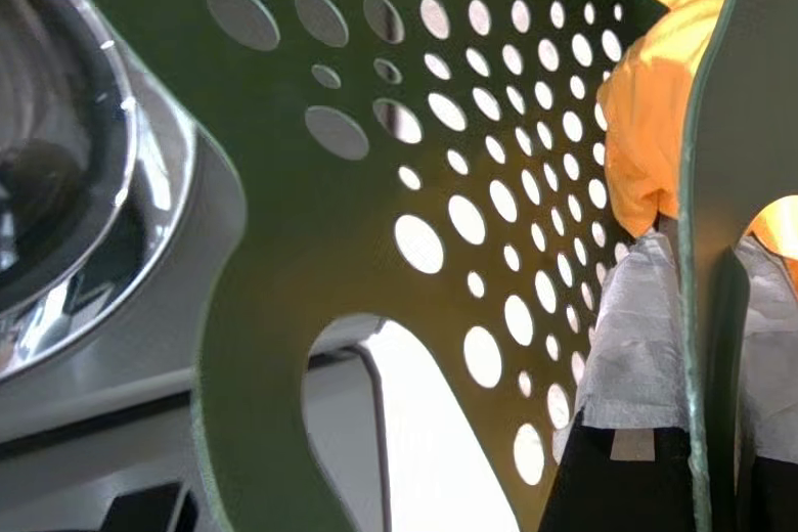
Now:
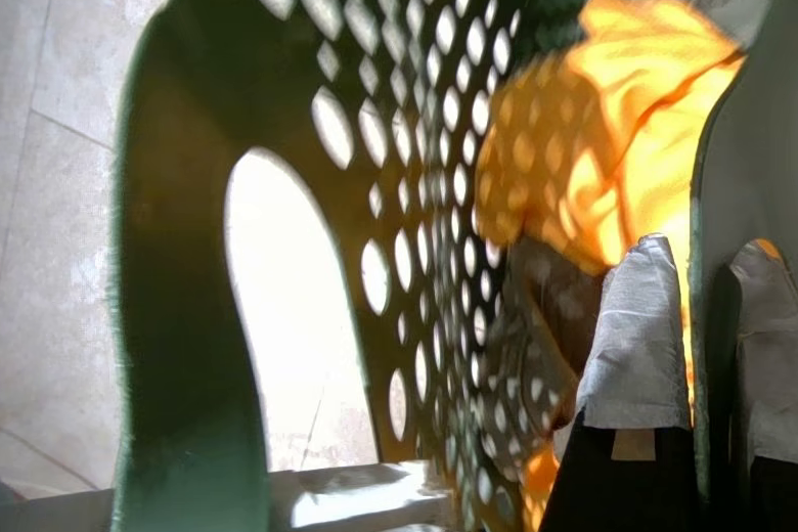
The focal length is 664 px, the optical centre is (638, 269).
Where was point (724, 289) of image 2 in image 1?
on the gripper
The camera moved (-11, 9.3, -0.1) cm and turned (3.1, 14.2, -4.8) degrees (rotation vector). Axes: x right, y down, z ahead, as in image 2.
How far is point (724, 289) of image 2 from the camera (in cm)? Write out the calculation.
Match in image 1: it moves with the camera, so can't triangulate
Depth: about 11.0 cm
